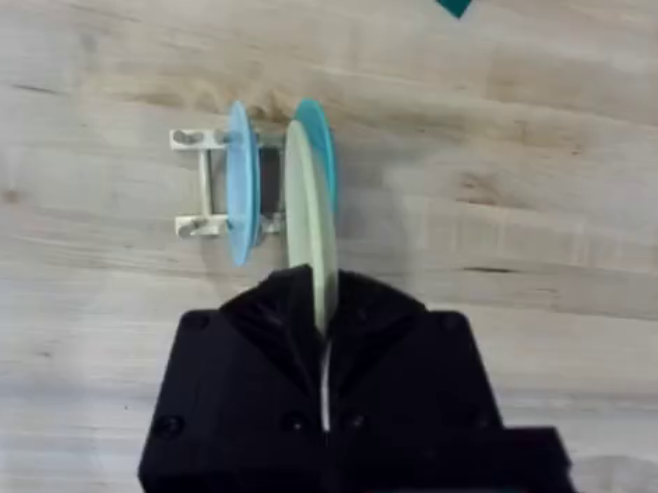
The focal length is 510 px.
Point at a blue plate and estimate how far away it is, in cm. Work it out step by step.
Pixel: (243, 155)
Edges: (243, 106), (243, 263)
Size in pixels = 263 − 106 = 157 px
Actual size ≈ 10.4 cm
Depth = focal length × actual size / size in pixels = 510 × 10.4 / 157 = 33.8 cm
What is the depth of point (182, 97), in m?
0.41
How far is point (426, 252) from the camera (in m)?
0.46
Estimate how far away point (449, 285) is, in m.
0.46
